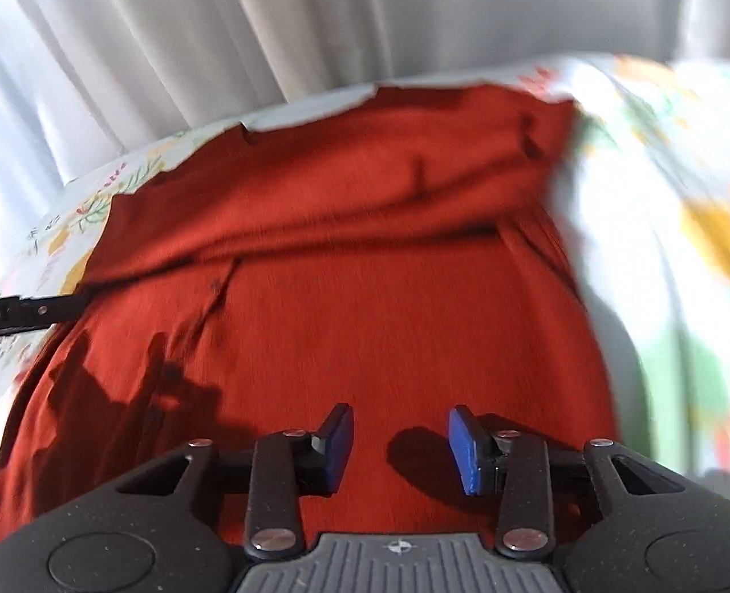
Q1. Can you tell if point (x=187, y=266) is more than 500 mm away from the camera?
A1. no

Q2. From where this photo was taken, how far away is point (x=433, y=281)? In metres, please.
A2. 0.237 m

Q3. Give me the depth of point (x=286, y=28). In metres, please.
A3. 0.440 m

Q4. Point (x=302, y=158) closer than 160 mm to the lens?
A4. no

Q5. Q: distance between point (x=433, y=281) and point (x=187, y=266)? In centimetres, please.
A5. 20.7 cm

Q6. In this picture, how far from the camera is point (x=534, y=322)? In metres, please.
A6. 0.202 m

